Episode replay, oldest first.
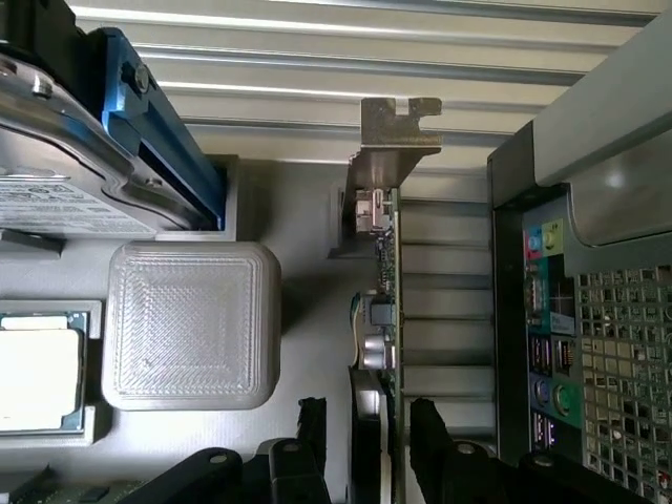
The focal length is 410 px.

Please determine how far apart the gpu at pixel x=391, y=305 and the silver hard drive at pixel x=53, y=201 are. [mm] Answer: 112 mm
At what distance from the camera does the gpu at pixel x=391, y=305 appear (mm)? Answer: 136 mm
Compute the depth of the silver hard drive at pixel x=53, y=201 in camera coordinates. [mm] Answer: 129 mm
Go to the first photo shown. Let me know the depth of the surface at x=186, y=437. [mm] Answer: 198 mm
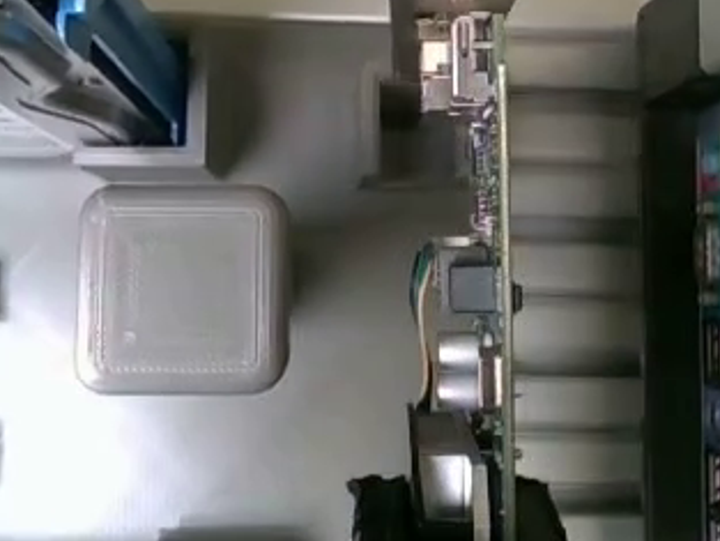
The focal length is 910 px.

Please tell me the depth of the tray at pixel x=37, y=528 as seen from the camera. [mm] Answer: 264 mm
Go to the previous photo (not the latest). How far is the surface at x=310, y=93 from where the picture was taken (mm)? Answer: 228 mm
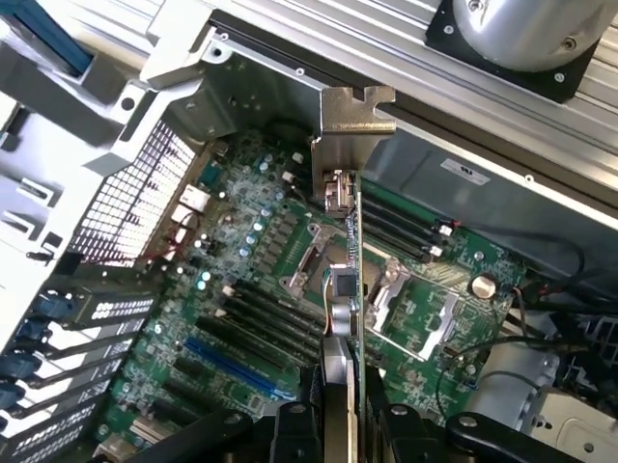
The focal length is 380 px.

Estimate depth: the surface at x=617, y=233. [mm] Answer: 201 mm
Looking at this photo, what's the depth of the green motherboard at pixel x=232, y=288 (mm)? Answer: 334 mm
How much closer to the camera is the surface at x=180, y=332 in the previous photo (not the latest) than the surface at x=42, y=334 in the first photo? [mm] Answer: 60 mm
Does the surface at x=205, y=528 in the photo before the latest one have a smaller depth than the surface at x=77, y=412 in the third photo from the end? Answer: No
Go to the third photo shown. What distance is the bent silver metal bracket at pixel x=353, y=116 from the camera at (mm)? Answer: 112 mm
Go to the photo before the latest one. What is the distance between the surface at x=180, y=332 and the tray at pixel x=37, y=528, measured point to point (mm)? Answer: 166 mm
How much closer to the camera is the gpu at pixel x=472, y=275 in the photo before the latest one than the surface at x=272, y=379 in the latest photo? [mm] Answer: 195 mm
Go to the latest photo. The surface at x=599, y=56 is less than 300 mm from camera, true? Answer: No
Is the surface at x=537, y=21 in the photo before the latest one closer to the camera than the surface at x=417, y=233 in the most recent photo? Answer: Yes
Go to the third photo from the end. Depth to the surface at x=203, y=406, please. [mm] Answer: 68 mm
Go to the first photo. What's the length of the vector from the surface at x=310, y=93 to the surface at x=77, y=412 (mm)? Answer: 195 mm
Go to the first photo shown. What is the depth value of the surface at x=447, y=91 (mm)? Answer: 232 mm
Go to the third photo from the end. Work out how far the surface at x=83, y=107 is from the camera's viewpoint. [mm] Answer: 78 mm
